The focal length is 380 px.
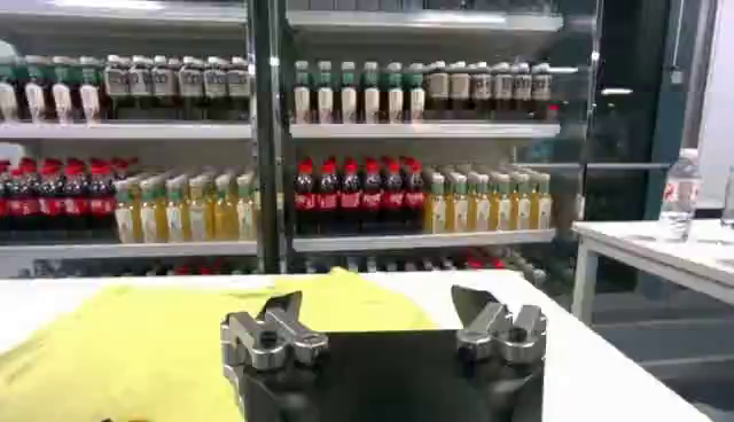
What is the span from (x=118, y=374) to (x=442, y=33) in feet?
4.17

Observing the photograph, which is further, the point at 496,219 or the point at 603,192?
the point at 603,192

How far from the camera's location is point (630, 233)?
1027 mm

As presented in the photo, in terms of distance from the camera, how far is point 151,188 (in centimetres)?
116.6

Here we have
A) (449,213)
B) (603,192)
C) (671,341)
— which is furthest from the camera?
(603,192)

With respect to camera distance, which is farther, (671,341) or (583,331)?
(671,341)

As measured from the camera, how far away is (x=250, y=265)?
1.36 meters

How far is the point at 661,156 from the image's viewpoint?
205.5cm

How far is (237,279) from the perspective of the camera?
68.9cm

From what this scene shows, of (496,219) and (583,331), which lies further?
(496,219)

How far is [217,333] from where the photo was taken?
19.17 inches

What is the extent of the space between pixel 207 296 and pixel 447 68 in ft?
3.32

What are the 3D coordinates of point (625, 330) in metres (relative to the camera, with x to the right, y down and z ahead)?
(1.330, 0.588, 1.969)

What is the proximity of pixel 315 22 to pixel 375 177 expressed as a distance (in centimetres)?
50.0

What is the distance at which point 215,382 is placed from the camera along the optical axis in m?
0.39

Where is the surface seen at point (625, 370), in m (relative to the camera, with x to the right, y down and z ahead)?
(0.278, 0.167, 0.412)

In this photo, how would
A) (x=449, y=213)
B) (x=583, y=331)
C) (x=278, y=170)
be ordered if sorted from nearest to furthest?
(x=583, y=331), (x=278, y=170), (x=449, y=213)

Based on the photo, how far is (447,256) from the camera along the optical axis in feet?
4.77

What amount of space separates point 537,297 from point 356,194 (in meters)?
0.73

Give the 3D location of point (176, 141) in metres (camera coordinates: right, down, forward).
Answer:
(-0.727, -0.285, 1.403)

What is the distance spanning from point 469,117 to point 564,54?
36.4 centimetres

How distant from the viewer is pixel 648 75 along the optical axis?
79.20 inches

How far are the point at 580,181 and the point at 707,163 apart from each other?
1336 mm
